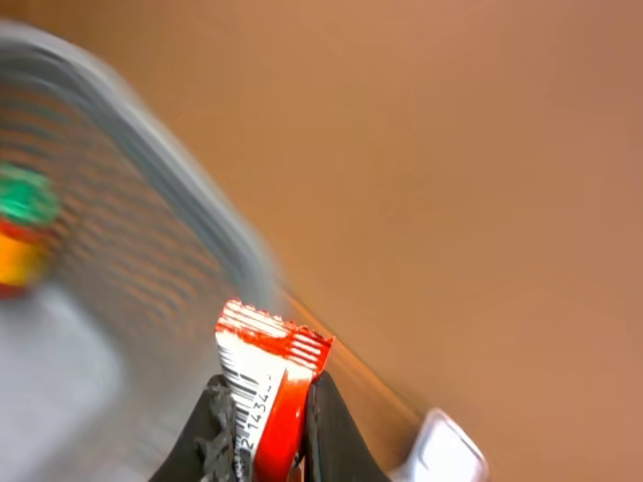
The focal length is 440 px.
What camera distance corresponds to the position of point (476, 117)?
488 mm

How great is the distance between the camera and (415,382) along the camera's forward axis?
0.754 metres

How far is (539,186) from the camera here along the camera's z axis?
1.660 ft

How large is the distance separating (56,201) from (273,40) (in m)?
0.305

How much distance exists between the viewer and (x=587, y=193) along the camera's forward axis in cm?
49.3

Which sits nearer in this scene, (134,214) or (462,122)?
(134,214)

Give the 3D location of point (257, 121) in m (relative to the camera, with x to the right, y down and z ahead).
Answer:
(-0.087, -0.162, 0.581)

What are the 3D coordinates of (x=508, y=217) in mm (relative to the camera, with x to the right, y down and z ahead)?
(221, -28, 537)

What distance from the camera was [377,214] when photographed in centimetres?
60.0

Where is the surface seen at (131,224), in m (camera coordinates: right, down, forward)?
(-0.172, -0.015, 0.381)

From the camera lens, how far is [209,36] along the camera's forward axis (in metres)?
0.538

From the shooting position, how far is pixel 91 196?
381 mm

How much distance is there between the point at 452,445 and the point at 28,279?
0.625m

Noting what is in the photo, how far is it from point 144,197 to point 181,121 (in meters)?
0.302

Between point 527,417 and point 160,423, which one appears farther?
point 527,417

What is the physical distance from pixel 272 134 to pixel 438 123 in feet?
0.704

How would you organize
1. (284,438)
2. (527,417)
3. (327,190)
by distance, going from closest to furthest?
1. (284,438)
2. (327,190)
3. (527,417)

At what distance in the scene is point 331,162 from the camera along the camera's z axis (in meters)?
0.579

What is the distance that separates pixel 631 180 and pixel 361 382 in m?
0.472

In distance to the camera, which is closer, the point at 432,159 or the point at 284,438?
the point at 284,438

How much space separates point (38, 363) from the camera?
1.364 feet

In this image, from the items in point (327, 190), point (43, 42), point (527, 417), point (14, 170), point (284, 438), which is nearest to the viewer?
point (284, 438)

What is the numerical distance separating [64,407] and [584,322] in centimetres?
61.8
